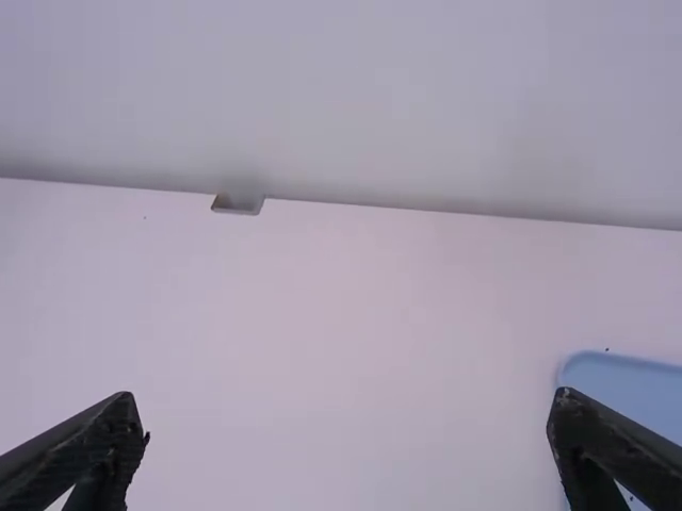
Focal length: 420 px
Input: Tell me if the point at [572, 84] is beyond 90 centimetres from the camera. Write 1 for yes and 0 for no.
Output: 0
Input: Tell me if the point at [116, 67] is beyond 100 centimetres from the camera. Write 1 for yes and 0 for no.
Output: 0
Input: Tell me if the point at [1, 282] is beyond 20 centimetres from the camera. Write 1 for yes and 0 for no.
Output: 1
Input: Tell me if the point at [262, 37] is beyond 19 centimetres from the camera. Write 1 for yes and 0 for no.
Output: 1
